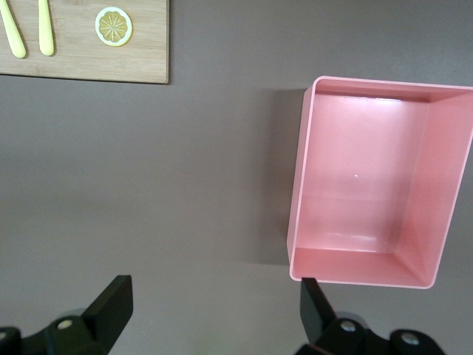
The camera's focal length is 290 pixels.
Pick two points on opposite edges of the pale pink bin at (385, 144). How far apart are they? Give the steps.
True size ≈ 32.1 cm
Edge pixels: (372, 284), (388, 81)
Apparent size = √((388 − 372)² + (284 − 81)²) = 204 px
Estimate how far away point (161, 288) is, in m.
0.594
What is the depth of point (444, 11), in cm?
46.6
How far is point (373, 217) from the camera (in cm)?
54.9
